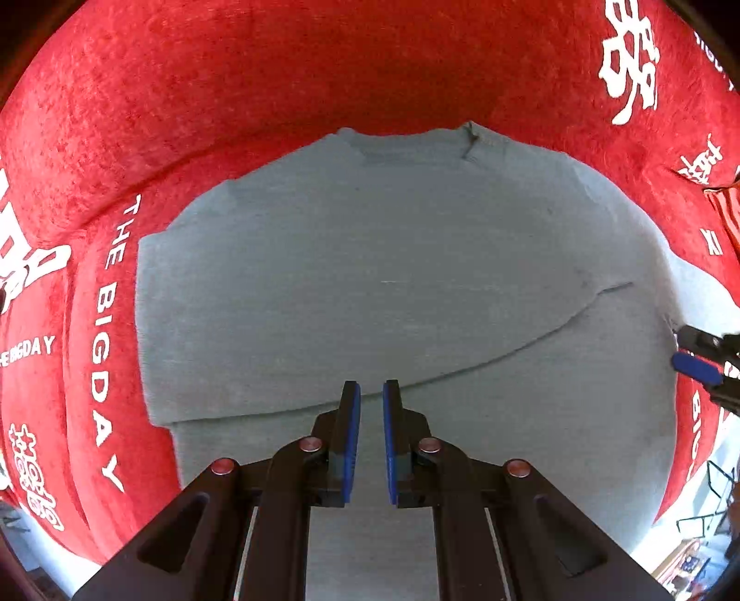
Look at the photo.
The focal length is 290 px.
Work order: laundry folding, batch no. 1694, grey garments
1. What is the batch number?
1694
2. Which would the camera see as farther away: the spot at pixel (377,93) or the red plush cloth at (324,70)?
spot at pixel (377,93)
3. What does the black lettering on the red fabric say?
The lettering is white; it says "THE BIGDAY".
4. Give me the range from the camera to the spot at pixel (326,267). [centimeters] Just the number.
18.3
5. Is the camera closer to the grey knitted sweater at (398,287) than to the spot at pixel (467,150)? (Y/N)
Y
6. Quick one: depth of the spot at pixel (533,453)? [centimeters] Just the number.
15.1
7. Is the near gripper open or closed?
Slightly open.
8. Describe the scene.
A grey garment lies partly folded on a bright red fabric printed with white lettering and characters. Dark gripper jaws with blue inner edges reach in from the bottom, and another dark and blue gripper is partly visible at the right edge.
